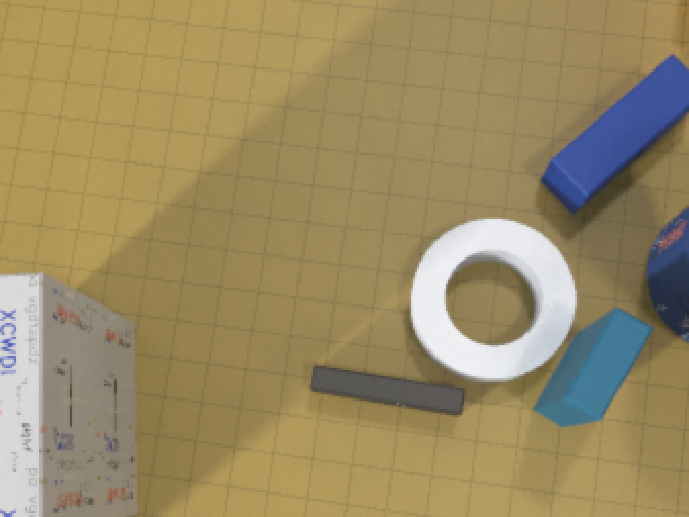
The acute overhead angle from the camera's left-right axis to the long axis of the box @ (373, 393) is 9°.
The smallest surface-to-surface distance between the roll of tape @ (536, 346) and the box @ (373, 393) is 5 mm.
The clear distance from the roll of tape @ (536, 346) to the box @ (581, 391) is 4 mm.
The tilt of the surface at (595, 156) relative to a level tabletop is 0°.
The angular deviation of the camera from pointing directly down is 11°.
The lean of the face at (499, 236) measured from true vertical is 90°.
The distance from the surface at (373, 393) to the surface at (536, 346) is 55 mm.
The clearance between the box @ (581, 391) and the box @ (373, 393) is 24 mm.
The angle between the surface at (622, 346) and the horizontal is 0°.
